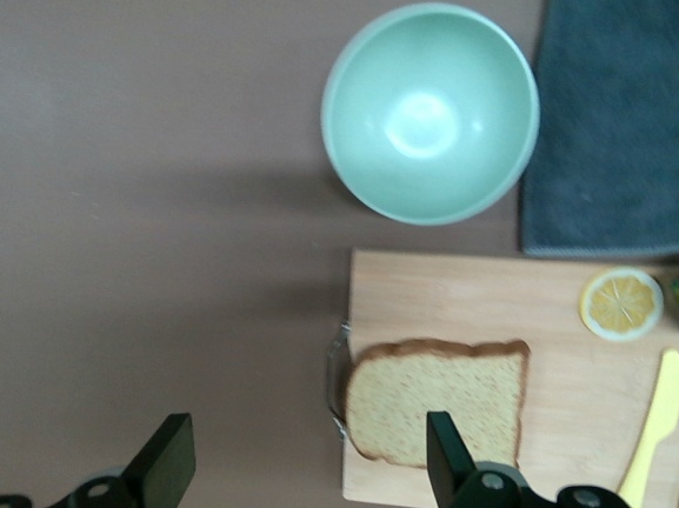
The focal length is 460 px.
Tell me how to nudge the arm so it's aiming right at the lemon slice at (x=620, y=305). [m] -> right: 0.226 m, then up: 0.003 m
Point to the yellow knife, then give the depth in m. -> (x=656, y=426), 0.365 m
